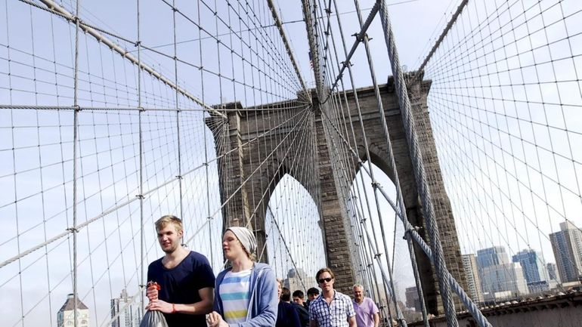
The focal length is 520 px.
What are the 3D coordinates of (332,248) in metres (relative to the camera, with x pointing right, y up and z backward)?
(1.07, -2.20, -13.41)

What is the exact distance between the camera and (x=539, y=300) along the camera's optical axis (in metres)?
7.04

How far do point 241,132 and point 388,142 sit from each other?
1305 centimetres

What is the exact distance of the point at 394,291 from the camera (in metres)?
3.61

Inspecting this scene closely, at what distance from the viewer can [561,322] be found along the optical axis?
6.43 m

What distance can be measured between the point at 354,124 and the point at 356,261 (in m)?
6.22

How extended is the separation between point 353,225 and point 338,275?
4.68 m

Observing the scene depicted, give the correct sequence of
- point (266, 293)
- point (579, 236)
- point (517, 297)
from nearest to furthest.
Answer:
point (266, 293) < point (579, 236) < point (517, 297)

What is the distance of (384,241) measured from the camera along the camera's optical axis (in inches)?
125

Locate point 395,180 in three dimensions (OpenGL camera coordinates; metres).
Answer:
(0.46, -0.08, -2.27)

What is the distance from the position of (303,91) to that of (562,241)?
7445 mm

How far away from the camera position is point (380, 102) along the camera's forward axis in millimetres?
2449

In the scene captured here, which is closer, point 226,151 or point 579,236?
point 579,236

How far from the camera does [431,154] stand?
14547mm

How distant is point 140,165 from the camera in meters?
3.70

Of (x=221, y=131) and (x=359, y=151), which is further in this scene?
(x=359, y=151)

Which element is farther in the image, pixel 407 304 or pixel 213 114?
pixel 407 304

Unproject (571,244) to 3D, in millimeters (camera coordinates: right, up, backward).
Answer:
(3927, -1134, -7242)

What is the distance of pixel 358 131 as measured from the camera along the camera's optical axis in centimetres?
1524

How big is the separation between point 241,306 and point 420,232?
13179mm

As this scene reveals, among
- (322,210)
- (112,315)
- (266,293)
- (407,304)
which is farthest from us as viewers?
(407,304)

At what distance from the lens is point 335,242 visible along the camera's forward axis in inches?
532

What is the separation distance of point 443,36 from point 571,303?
778cm
